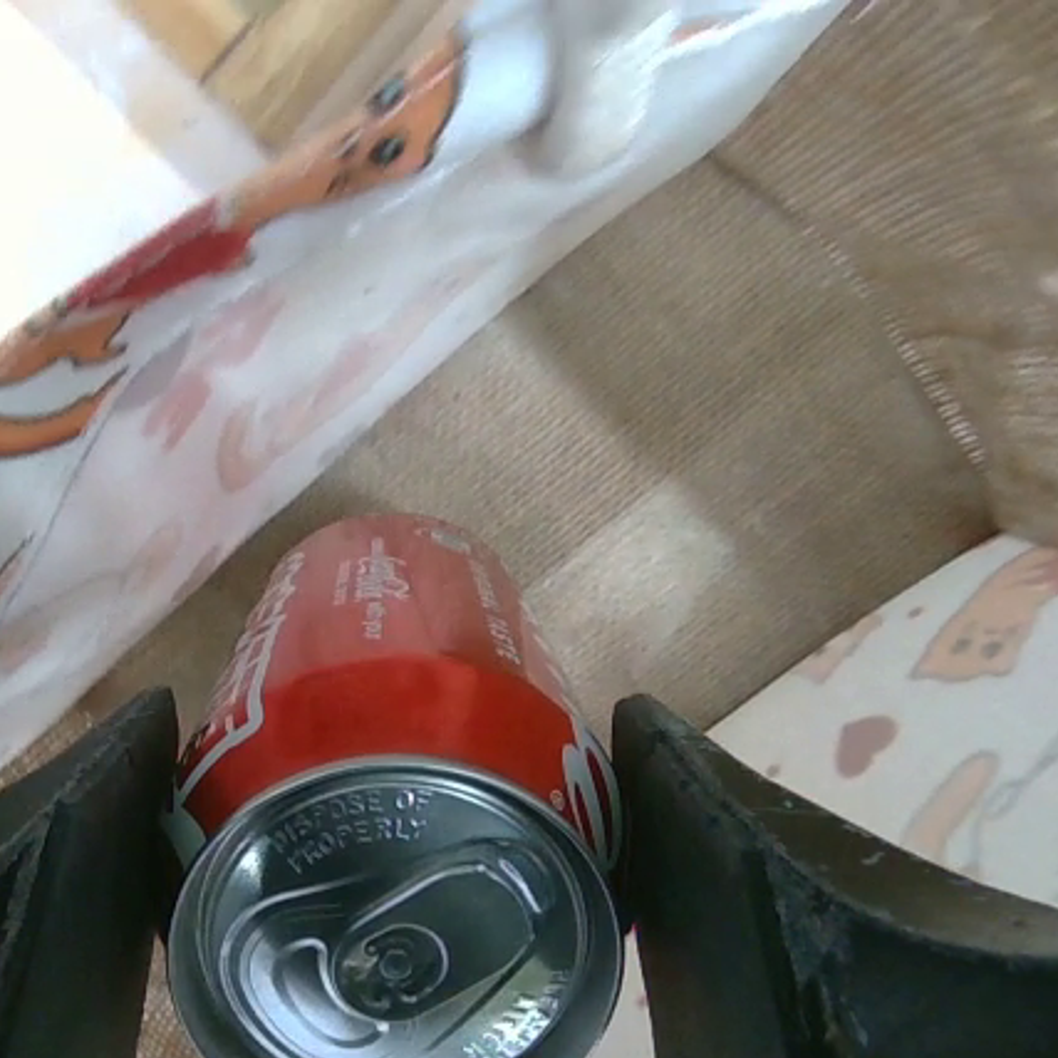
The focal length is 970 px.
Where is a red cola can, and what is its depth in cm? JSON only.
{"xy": [392, 823], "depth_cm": 10.4}
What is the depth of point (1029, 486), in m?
0.205
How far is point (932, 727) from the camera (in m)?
0.192
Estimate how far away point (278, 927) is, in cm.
10.7
